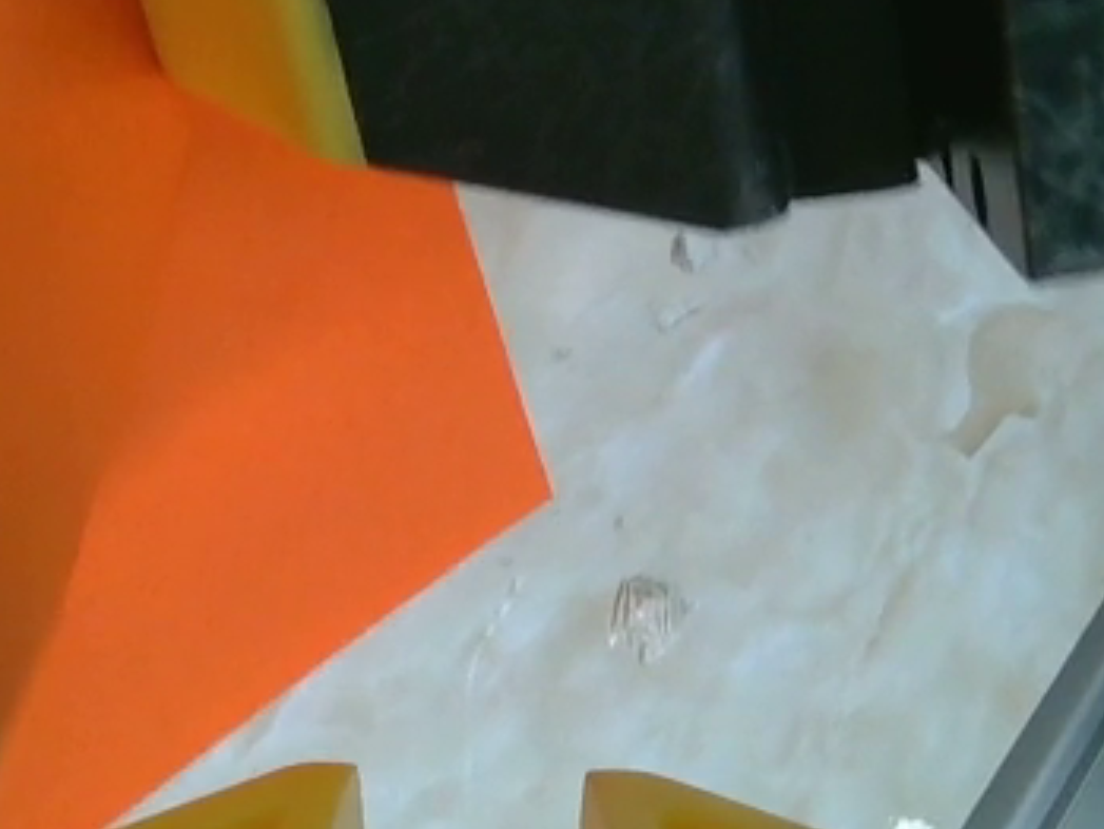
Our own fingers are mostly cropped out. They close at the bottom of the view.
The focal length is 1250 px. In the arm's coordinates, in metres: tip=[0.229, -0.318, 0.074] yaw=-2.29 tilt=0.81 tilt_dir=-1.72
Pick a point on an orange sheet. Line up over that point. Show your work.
Orange sheet: pixel (80, 463)
Going straight down, the gripper lands at: (113, 653)
Gap right in the image ≈ -0.003 m
Gap up in the image ≈ 0.022 m
Image right, in the arm's axes = (cos(yaw), sin(yaw)) = (cos(-2.29), sin(-2.29)) = (-0.659, -0.752)
Image up, in the arm's axes = (-sin(yaw), cos(yaw)) = (0.752, -0.659)
Move = gap right · image right + gap up · image up = -0.003 · (-0.659, -0.752) + 0.022 · (0.752, -0.659) = (0.019, -0.012) m
Goal = tip + move = (0.229, -0.318) + (0.019, -0.012) = (0.248, -0.330) m
Length of the move = √(0.019² + (-0.012)²) = 0.022 m
Lined up to begin with (within 0.02 m)? 0.022 ≥ 0.02, so no
